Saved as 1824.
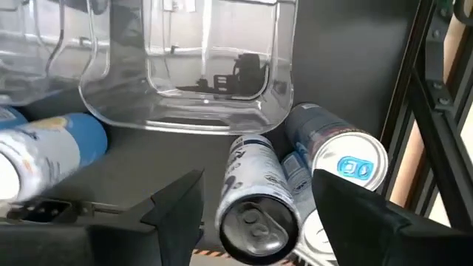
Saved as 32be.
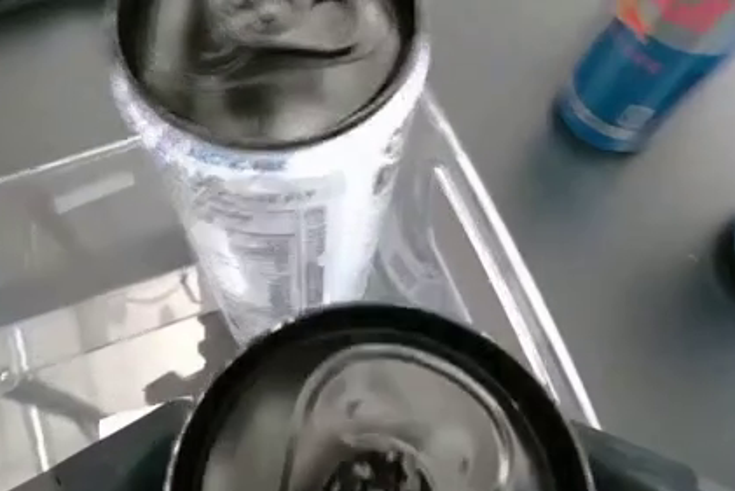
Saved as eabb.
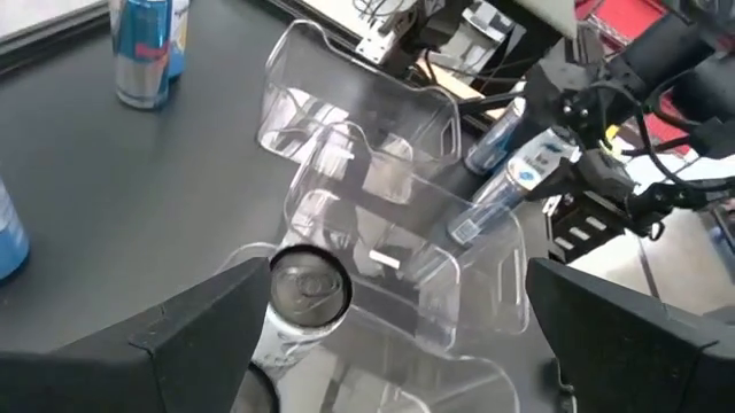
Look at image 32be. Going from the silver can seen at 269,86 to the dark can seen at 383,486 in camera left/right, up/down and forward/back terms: 1.6 centimetres right, 6.1 centimetres down and 1.8 centimetres back.
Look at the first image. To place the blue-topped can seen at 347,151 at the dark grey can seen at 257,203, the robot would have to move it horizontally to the left in the image.
